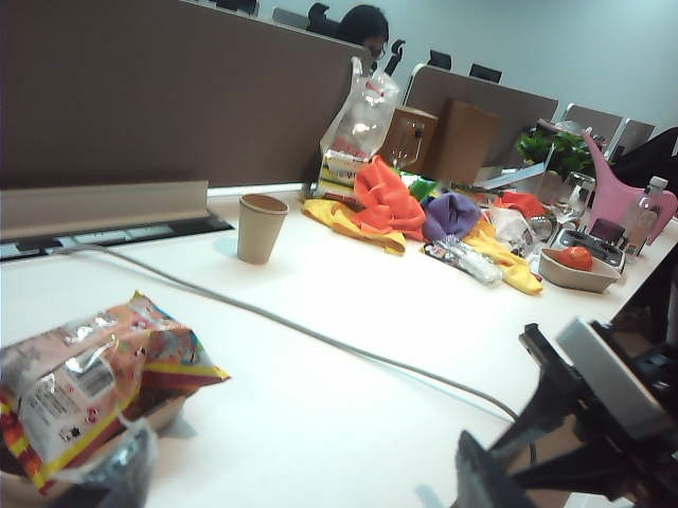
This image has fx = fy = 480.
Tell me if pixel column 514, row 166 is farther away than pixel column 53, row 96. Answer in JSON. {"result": true}
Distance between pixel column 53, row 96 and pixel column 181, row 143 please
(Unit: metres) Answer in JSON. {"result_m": 0.22}
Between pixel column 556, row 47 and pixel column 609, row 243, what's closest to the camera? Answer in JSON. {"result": "pixel column 609, row 243"}
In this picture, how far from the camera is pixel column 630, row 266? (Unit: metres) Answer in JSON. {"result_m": 1.37}
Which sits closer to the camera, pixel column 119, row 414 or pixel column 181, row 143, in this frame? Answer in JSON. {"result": "pixel column 119, row 414"}
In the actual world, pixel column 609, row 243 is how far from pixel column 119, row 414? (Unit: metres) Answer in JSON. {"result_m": 1.30}
